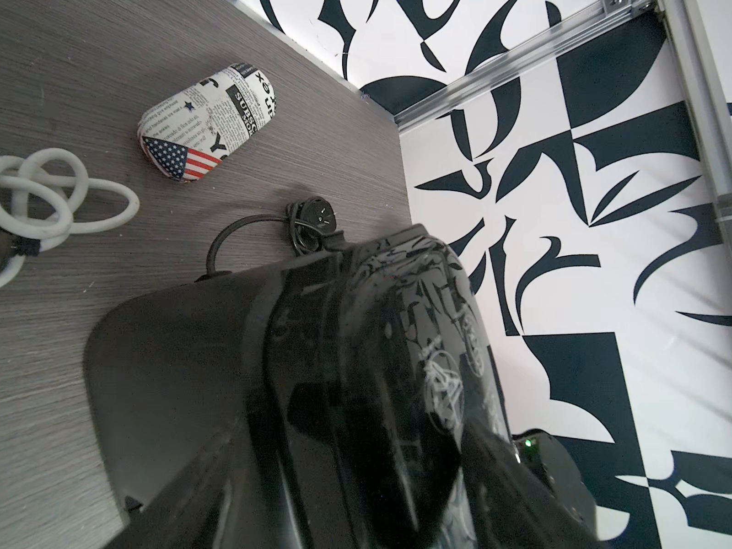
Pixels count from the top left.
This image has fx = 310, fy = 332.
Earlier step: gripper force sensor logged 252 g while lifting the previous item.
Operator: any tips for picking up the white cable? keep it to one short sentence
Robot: Grip the loops together and lift slowly so it doesn't snag or tangle.
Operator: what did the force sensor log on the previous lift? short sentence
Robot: It logged 252 g.
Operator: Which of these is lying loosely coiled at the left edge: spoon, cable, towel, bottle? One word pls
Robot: Cable
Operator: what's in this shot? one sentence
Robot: A glossy black appliance with a black power cord sits on a grey wood-grain surface near a newsprint-pattern case with a US flag print and a white cable, against a black-and-white patterned wall.
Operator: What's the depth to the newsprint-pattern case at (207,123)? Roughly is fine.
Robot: ~26 cm
